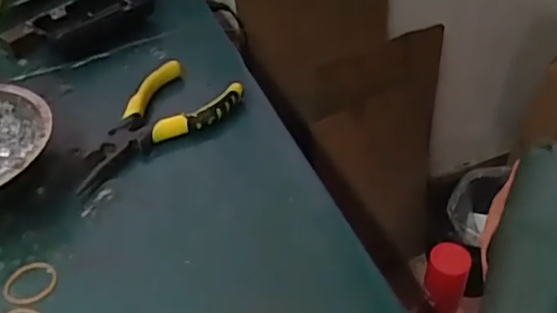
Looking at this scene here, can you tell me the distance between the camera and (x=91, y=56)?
1.680ft

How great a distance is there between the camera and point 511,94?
1.10 m

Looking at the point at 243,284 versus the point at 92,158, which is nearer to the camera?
the point at 243,284

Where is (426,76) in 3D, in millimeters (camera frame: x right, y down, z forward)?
(253, -137, 957)

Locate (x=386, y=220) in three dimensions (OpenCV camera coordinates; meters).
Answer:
(0.222, 0.131, 1.144)

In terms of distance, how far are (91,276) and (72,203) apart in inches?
2.67

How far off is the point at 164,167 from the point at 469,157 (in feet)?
2.92

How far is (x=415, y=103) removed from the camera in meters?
0.99

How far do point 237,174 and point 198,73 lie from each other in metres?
0.13

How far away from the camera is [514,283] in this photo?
199 millimetres

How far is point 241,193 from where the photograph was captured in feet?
1.29

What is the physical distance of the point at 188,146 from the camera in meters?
0.44

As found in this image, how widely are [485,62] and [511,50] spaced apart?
54 millimetres

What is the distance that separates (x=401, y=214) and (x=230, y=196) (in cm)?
82.2

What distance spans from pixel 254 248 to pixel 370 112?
0.62m

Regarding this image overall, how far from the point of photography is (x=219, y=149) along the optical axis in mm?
433

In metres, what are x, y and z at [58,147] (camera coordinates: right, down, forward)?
(-0.165, -0.007, 0.432)

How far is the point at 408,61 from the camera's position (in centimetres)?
91.0

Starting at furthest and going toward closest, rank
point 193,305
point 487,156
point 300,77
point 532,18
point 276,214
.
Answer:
1. point 487,156
2. point 532,18
3. point 300,77
4. point 276,214
5. point 193,305

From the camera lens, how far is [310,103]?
87.7cm

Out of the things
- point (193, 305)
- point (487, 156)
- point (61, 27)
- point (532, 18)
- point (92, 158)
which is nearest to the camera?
point (193, 305)

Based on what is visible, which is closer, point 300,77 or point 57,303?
point 57,303

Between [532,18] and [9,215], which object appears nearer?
[9,215]
